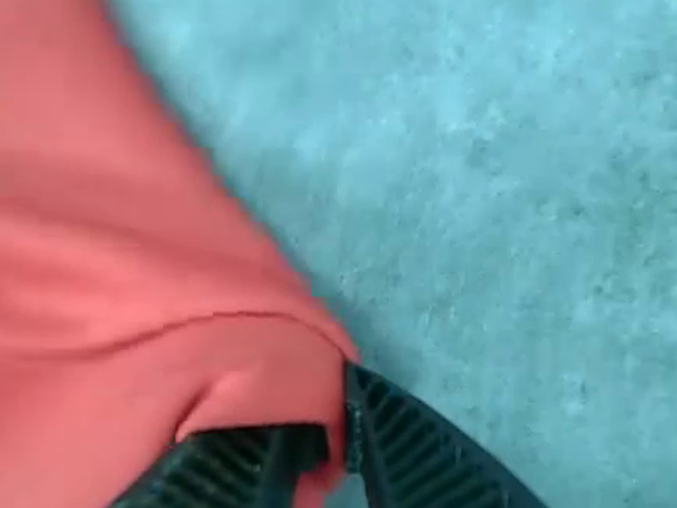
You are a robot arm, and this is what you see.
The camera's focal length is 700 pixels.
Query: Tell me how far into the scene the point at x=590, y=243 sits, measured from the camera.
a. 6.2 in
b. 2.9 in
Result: a
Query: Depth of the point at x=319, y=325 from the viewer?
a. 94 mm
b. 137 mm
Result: b
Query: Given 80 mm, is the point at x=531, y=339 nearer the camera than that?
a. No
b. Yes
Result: a
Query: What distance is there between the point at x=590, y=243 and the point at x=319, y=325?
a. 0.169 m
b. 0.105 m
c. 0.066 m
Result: c
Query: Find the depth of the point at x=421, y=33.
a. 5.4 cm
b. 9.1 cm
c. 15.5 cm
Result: c
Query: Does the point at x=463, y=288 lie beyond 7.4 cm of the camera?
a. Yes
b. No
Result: a
